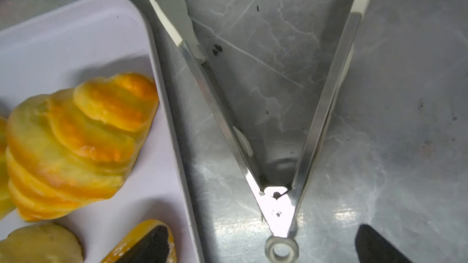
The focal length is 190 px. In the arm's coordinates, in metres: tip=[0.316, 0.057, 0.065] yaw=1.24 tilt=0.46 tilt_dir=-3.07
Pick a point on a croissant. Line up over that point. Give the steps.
Croissant: pixel (78, 131)
Going straight down, the gripper lands at: (269, 202)
Gap right in the image ≈ -0.115 m
Gap up in the image ≈ 0.046 m
Image right, in the arm's axes = (cos(yaw), sin(yaw)) = (cos(1.24), sin(1.24)) = (0.325, 0.946)
Image up, in the arm's axes = (-sin(yaw), cos(yaw)) = (-0.946, 0.325)
Move = gap right * image right + gap up * image up = -0.115 * (0.325, 0.946) + 0.046 * (-0.946, 0.325) = (-0.081, -0.094) m
New position = tip + move = (0.316, 0.057) + (-0.081, -0.094) = (0.235, -0.037) m
Distance to move = sqrt((-0.081)^2 + (-0.094)^2) = 0.124 m
Lined up before the move (within 0.02 m)? 0.124 >= 0.02, so no
